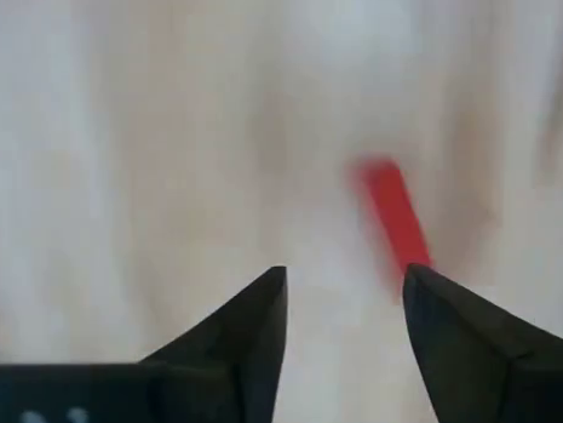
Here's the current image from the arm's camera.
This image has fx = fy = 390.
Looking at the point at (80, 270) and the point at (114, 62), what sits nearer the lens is the point at (114, 62).
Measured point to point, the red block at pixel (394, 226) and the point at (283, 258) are 59 millimeters apart.
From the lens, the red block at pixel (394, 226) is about 197 millimeters away.
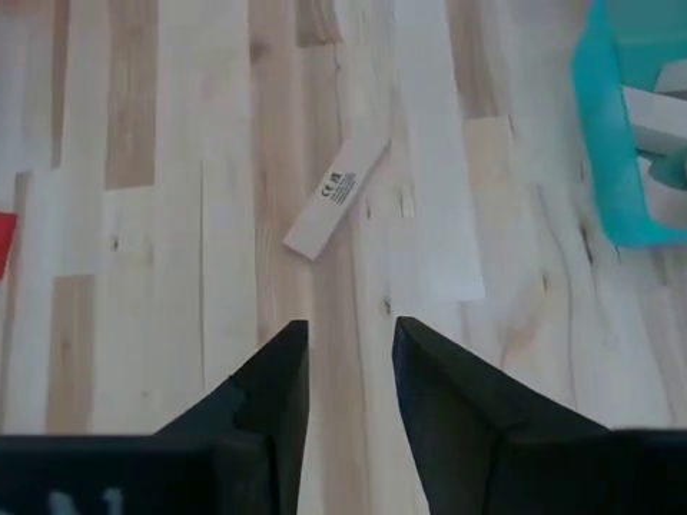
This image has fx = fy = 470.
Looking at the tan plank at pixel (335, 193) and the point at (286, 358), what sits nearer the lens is the point at (286, 358).
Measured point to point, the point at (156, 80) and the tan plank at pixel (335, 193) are 205 millimeters apart.
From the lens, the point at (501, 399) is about 69 millimeters away.
